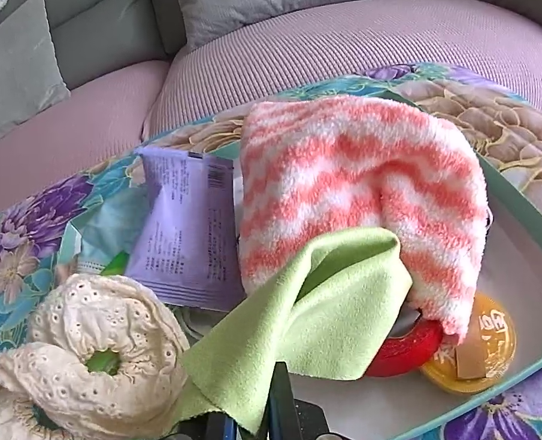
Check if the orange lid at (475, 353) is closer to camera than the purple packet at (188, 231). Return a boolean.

true

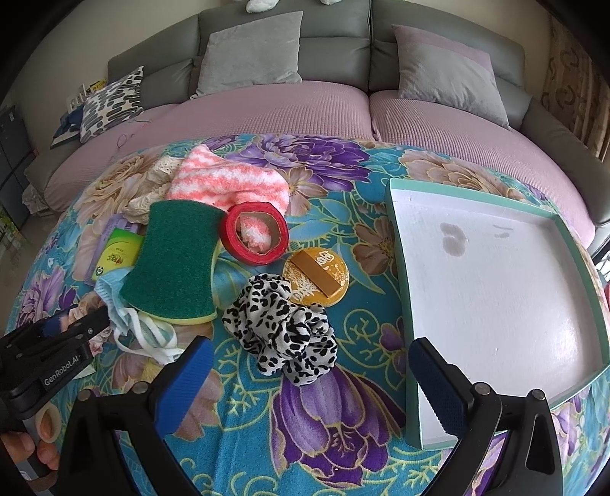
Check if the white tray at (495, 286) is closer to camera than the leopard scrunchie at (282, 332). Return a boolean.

false

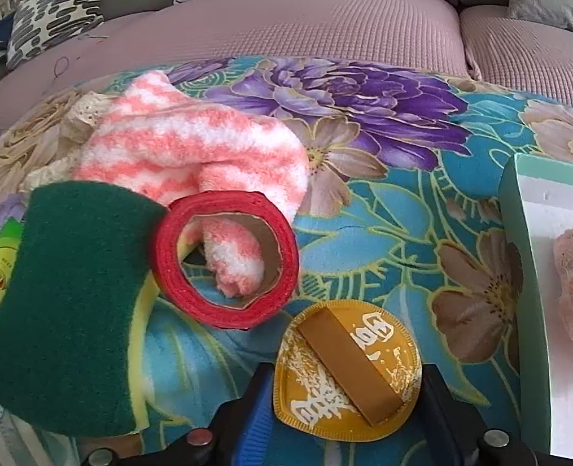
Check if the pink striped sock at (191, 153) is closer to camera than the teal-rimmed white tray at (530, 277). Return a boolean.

false

